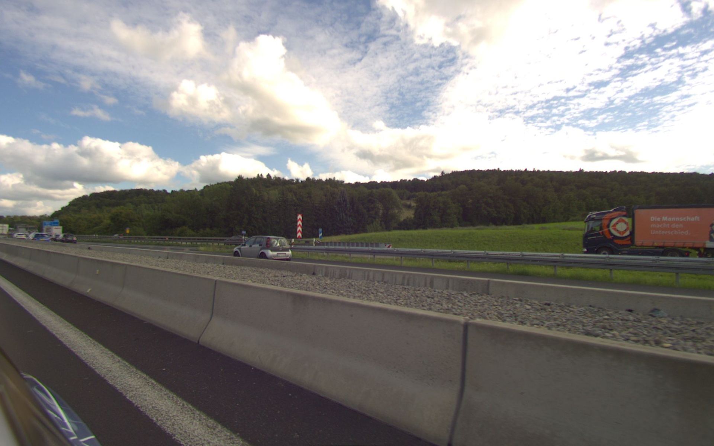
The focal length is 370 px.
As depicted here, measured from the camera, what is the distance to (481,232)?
48.9 meters

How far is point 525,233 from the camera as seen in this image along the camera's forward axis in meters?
44.9

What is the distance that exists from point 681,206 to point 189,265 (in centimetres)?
3138

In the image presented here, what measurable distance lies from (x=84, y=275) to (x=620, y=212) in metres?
32.9

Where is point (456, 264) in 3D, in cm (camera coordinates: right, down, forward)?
(618, 245, 2191)

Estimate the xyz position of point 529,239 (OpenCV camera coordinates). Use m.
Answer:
(20.58, 1.95, 42.88)

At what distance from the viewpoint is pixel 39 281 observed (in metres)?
10.9

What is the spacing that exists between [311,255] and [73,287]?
10.3 meters

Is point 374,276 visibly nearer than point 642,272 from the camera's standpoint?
Yes

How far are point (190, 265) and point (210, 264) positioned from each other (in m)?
1.04

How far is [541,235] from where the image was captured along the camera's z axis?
43.2 m

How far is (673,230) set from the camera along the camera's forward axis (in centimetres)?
2576

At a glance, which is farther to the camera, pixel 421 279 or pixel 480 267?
pixel 480 267

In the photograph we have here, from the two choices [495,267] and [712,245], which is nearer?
[495,267]

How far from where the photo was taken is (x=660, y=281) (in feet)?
44.8

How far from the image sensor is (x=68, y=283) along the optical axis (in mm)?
9456

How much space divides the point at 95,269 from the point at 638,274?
65.5ft

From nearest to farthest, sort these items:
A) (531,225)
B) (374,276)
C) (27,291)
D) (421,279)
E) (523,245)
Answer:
(27,291)
(421,279)
(374,276)
(523,245)
(531,225)

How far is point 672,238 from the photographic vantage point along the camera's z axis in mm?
25760

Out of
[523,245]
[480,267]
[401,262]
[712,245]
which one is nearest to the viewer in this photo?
[480,267]

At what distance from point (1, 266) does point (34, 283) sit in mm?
8411

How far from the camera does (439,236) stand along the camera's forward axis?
49.9 m

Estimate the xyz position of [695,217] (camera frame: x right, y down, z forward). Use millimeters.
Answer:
(23316, -250, 25178)
